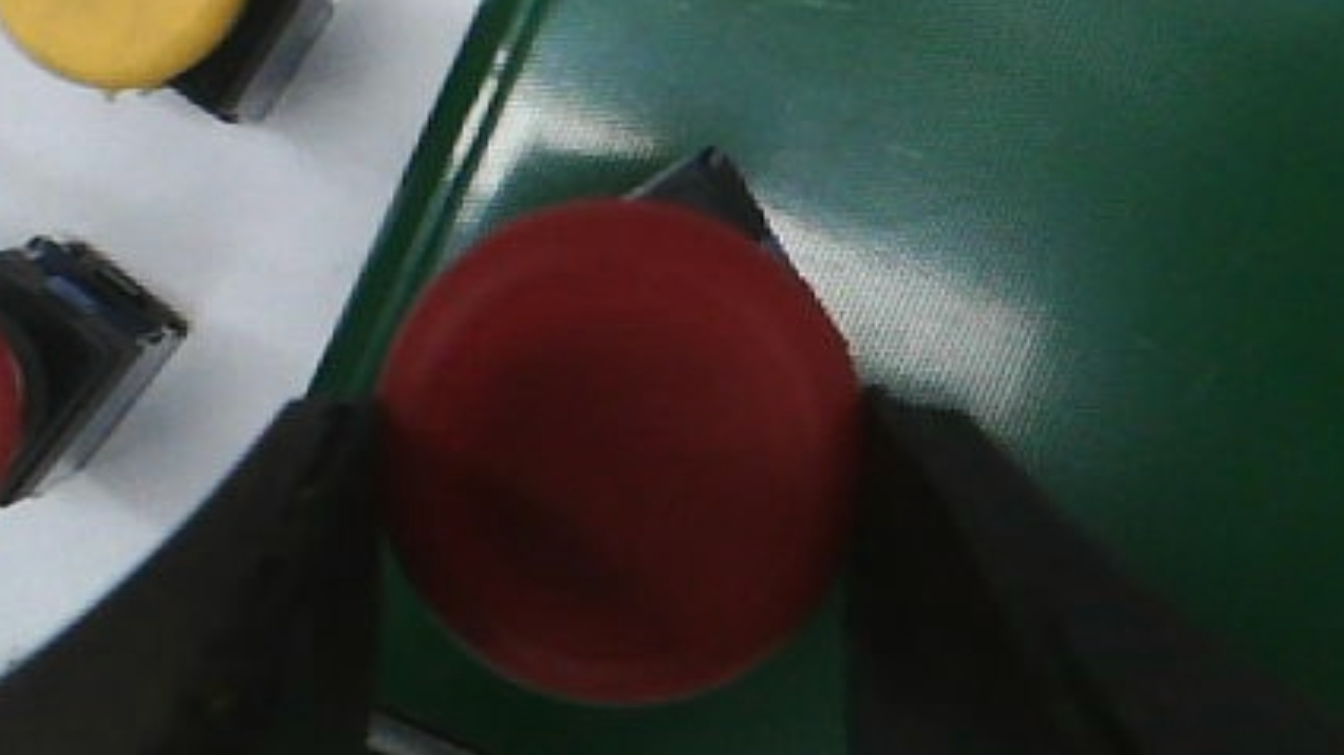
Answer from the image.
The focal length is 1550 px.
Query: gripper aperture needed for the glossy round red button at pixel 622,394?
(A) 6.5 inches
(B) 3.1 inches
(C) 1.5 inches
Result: C
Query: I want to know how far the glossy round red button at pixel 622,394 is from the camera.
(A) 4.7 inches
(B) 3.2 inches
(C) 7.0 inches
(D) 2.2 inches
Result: A
